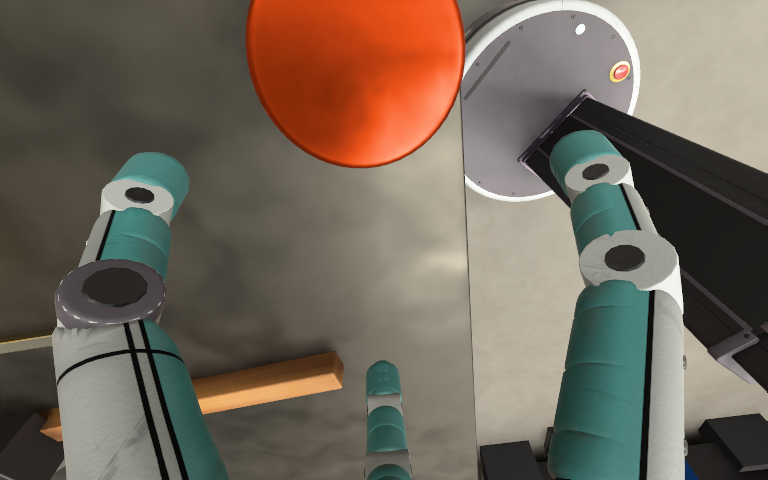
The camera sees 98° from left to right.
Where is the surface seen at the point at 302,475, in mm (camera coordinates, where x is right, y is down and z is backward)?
(-110, 317, -451)

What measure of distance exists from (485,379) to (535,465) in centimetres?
93.2

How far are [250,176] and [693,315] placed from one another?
1.899 feet

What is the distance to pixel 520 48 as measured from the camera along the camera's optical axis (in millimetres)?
793

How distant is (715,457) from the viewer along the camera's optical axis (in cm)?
226.3

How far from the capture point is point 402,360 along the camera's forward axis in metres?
0.312

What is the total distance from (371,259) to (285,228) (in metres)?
0.064

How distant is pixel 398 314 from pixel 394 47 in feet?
0.653

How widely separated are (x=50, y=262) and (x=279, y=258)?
159mm

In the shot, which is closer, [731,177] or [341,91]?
[341,91]

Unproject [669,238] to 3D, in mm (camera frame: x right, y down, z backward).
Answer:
(448, -2, -525)

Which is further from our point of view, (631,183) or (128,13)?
(128,13)

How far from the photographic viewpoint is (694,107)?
1124 mm

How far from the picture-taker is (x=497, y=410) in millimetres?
2217

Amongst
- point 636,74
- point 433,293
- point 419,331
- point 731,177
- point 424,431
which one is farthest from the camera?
point 636,74

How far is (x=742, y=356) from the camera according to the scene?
15.75 inches

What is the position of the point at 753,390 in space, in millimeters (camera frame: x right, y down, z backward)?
(2406, 980, -2178)

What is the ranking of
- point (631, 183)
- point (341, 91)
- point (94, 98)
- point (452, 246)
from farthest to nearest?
1. point (452, 246)
2. point (94, 98)
3. point (341, 91)
4. point (631, 183)

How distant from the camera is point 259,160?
0.646 feet

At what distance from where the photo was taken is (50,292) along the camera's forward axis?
9.84 inches

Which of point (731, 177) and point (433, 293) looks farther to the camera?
point (731, 177)

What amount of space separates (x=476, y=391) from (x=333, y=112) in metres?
2.253

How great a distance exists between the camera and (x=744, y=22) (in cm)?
98.7
